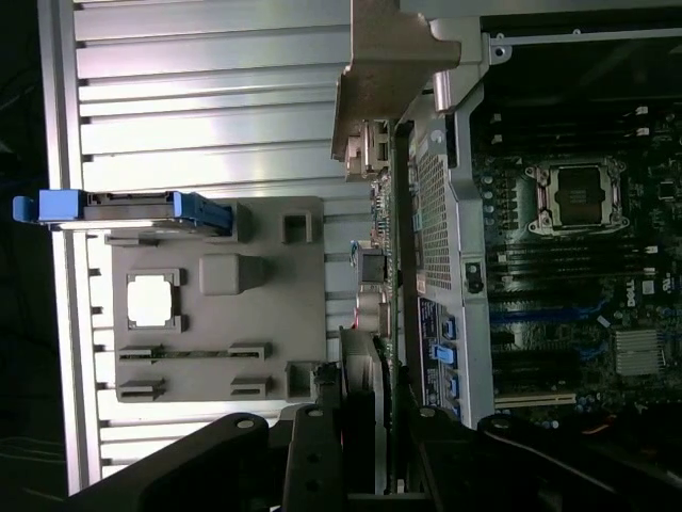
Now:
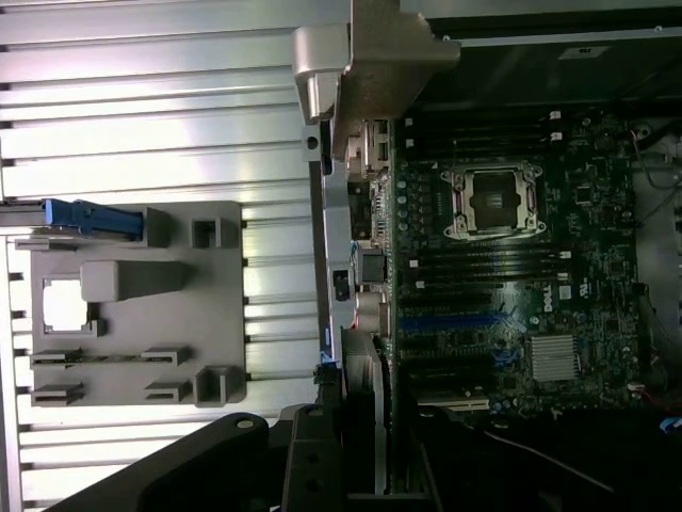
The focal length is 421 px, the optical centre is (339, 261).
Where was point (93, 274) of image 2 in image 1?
[213, 268]
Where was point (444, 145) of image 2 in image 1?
[529, 141]
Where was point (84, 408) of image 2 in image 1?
[168, 403]
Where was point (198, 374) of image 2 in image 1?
[287, 370]
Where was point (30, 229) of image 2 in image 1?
[150, 222]
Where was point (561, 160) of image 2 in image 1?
[644, 155]
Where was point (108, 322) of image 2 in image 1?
[189, 318]
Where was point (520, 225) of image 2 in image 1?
[604, 220]
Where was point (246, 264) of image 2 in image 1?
[327, 259]
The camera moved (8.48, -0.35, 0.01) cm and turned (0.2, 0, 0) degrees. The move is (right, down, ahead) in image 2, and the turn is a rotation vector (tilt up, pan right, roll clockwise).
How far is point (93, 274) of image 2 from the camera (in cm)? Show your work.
Match in image 1: (213, 268)
Lens distortion: small
With the camera's turn undone = (213, 268) rotated by (-0.2, 0, 0) degrees = (213, 269)
Parallax in x = 213 - 93 = 120 px
Pixels from centre = 213 - 339 = -126 px
Depth = (focal length · move right - pixels from centre · move ahead) / parallax = (421 · 8.48 - (-126) · 0.01) / 120 = (3570.08 - (-1.26)) / 120 = 3571.34 / 120 = 29.8 cm
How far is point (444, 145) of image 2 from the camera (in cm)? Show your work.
Match in image 1: (529, 141)
Lens distortion: small
With the camera's turn undone = (529, 141) rotated by (-0.2, 0, 0) degrees = (529, 143)
Parallax in x = 529 - 444 = 85 px
Pixels from centre = 529 - 339 = 190 px
Depth = (focal length · move right - pixels from centre · move ahead) / parallax = (421 · 8.48 - 190 · 0.01) / 85 = (3570.08 - 1.9) / 85 = 3568.18 / 85 = 42.0 cm
